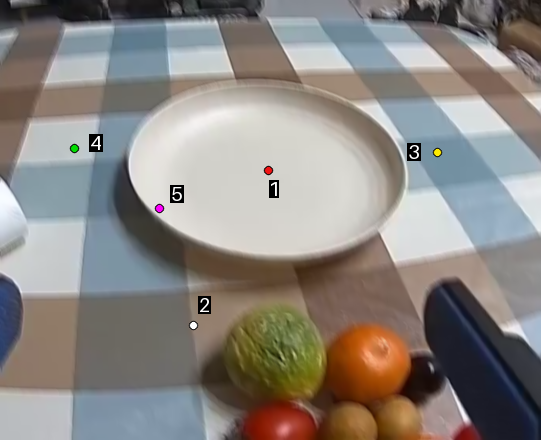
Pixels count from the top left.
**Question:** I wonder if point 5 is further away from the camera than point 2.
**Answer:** yes

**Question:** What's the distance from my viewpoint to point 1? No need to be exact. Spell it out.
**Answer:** four hundred three millimetres

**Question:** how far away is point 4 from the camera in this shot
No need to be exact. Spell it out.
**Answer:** four hundred eleven millimetres

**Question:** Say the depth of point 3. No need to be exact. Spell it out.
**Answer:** four hundred forty-nine millimetres

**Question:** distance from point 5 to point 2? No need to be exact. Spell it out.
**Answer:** ninety-seven millimetres

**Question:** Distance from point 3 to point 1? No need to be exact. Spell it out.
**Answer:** one hundred seventy-four millimetres

